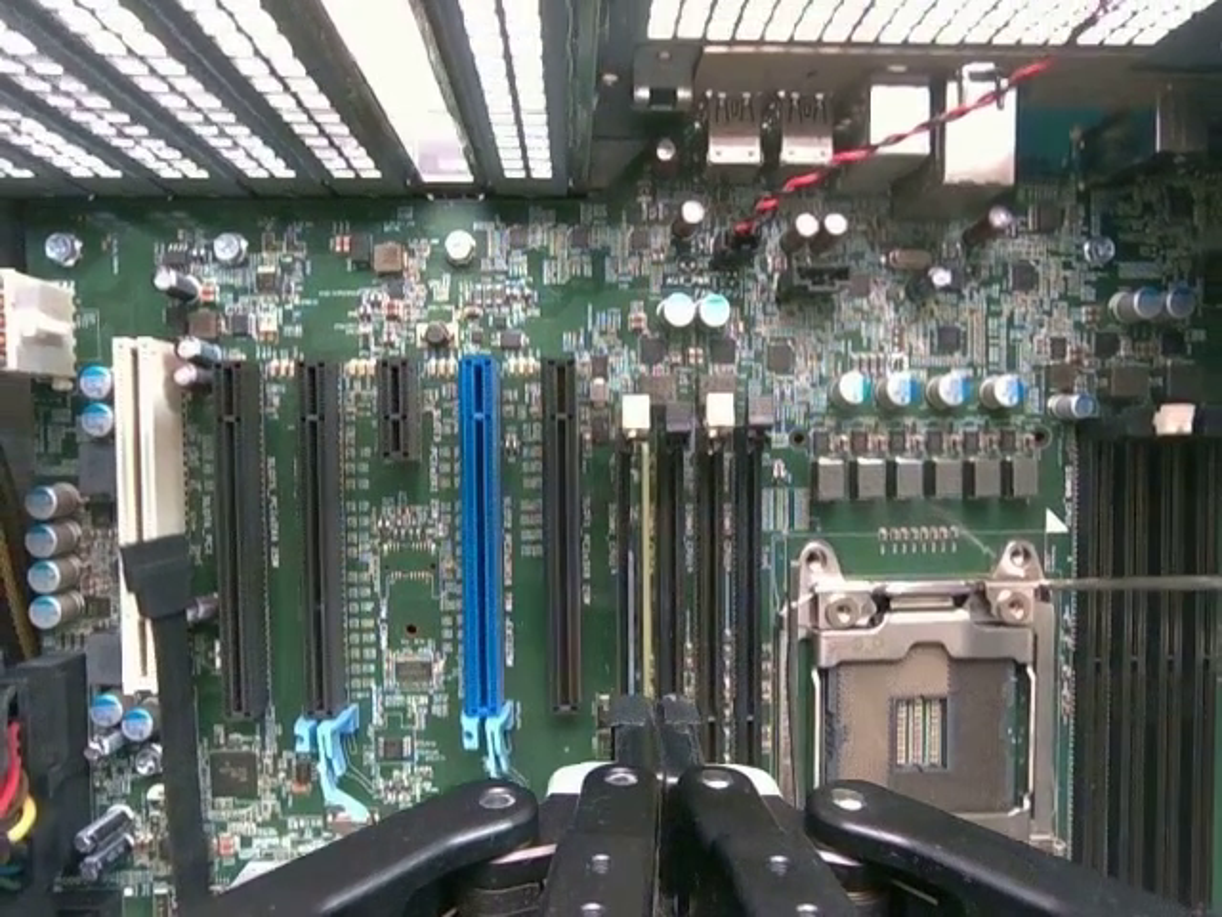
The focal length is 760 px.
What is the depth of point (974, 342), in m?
0.201
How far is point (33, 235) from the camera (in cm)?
18.9
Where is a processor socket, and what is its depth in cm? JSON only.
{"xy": [917, 709], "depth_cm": 20.0}
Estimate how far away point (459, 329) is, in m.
0.195
